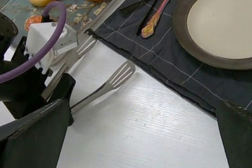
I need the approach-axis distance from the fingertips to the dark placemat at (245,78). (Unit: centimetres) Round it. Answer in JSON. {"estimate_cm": 16}
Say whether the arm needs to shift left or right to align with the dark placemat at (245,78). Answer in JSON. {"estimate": "right"}
